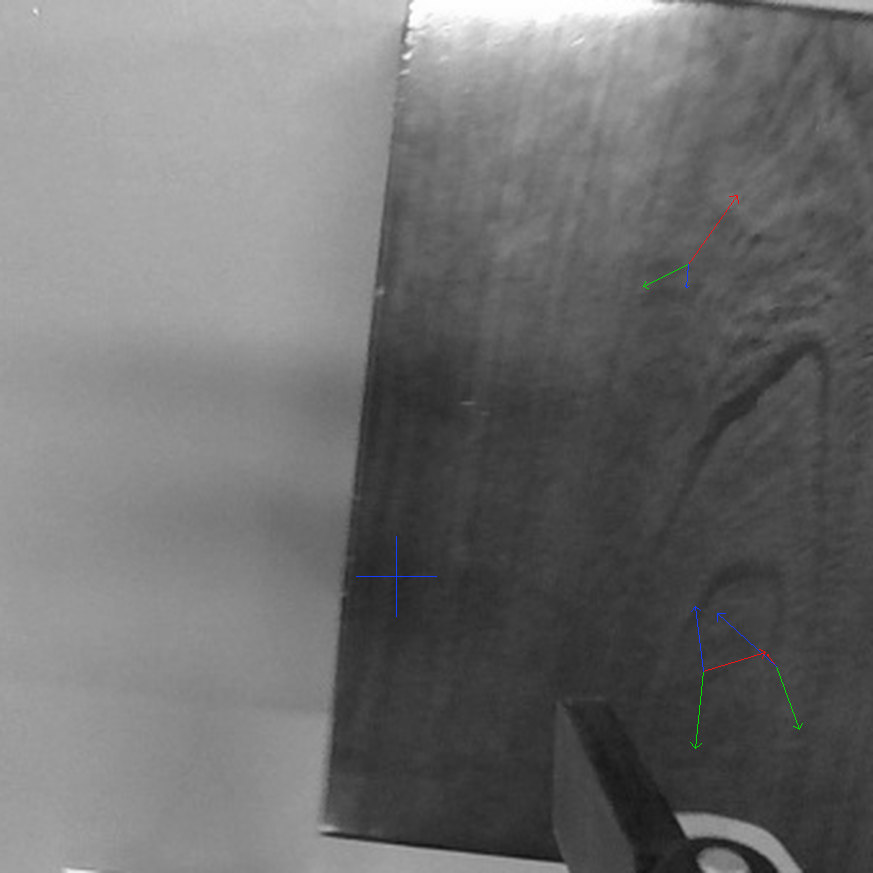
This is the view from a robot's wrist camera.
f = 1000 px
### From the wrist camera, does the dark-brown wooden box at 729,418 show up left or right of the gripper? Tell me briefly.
Right, judging by the image.

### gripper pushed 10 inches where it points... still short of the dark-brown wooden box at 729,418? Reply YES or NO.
NO

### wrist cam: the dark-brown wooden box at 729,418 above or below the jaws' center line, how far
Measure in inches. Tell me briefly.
0.8 inches up in the wrist view.

